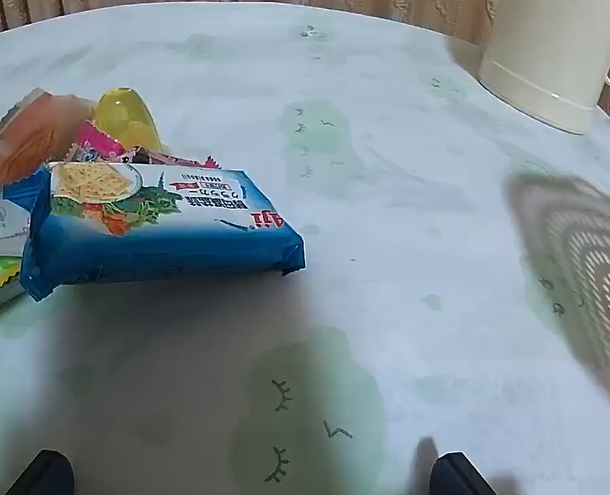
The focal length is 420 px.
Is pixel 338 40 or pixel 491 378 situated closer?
pixel 491 378

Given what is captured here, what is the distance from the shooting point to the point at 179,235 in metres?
0.12

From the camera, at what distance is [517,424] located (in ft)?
0.39

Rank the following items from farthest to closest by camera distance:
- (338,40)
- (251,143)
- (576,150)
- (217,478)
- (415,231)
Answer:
(338,40)
(576,150)
(251,143)
(415,231)
(217,478)

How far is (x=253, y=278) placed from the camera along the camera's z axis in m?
0.15

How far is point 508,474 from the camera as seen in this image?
106mm

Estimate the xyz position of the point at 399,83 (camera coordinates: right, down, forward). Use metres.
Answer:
(0.079, -0.136, 0.324)

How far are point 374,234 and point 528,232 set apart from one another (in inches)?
3.48

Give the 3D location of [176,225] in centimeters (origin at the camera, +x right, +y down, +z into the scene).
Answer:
(-3.8, -0.7, 12.1)

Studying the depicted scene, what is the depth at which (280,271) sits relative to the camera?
15.4cm

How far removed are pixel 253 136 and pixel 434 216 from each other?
0.11m

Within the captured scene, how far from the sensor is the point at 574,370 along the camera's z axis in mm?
138

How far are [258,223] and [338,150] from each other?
0.10 meters

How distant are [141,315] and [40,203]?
5.2cm

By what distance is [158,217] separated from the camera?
12.0 centimetres

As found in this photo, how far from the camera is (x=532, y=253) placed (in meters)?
0.19

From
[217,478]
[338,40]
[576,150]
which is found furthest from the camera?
[338,40]

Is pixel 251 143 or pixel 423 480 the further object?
pixel 251 143

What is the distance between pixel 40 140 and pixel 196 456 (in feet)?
0.41

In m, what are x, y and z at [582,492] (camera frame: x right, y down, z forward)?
(0.098, 0.074, 0.102)

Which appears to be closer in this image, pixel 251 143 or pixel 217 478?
pixel 217 478

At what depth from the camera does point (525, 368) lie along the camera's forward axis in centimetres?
13.6

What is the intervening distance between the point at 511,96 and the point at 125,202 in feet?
1.16
